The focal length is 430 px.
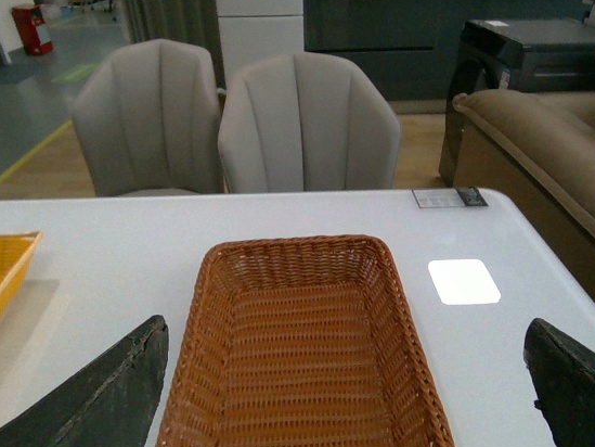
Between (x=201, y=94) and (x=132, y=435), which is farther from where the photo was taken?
(x=201, y=94)

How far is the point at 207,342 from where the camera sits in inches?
18.44

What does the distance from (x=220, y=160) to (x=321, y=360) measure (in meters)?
0.708

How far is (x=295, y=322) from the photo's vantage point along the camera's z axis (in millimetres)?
538

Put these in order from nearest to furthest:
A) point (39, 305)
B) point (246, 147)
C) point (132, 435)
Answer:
1. point (132, 435)
2. point (39, 305)
3. point (246, 147)

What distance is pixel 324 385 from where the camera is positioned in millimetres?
459

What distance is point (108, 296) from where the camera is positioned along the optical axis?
2.010 feet

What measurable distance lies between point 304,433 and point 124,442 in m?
0.372

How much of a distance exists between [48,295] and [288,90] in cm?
75.5

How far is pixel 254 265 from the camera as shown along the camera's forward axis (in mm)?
584

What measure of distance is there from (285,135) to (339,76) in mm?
205

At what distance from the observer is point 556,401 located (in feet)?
0.279

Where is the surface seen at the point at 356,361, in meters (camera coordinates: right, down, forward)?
(0.066, 0.157, 0.483)

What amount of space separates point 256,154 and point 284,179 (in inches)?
4.55

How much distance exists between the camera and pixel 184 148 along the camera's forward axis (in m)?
1.395

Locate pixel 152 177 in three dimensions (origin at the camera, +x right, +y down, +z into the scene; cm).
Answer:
(-49.2, -15.6, 148.1)

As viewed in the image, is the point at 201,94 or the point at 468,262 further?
the point at 201,94

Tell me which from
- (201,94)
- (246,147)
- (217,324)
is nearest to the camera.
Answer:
(217,324)

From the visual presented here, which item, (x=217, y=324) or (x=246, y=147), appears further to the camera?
(x=246, y=147)

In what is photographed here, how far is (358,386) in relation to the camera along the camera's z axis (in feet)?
1.495

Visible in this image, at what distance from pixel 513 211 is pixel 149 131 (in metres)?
1.110

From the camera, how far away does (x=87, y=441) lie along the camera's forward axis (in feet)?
0.228

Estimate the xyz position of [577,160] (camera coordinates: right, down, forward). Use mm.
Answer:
(707, -160, 1063)
